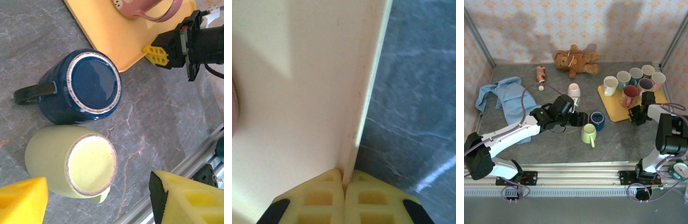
farther from camera: the spot at <48, 43> or the green mug @ <49, 154>? The spot at <48, 43>.
The spot at <29, 158> and the spot at <182, 37>: which of them is farther from the lens? The spot at <182, 37>.
The spot at <3, 25>: more than 0.1 metres from the lens or not? Answer yes or no. Yes.
The spot at <186, 126> and the spot at <8, 60>: which is further from the camera? The spot at <186, 126>.
Distance from the green mug @ <49, 154> to the spot at <3, 25>? 0.185 metres.
